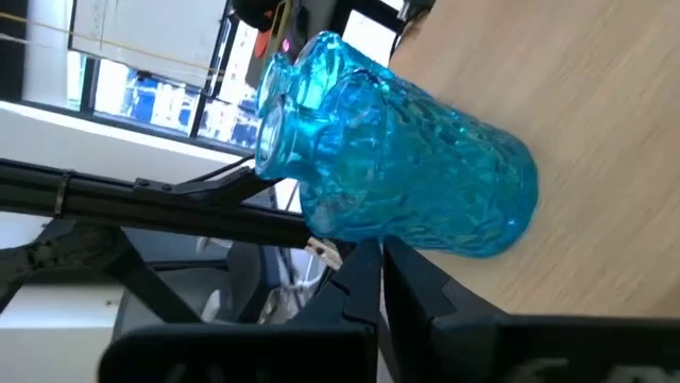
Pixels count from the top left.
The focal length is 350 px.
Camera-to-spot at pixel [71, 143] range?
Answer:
around 2.72 meters
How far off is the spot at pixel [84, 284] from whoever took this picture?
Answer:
around 2.46 meters
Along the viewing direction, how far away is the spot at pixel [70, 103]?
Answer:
around 2.61 meters
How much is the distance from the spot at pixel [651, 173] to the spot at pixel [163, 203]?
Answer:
around 0.35 meters
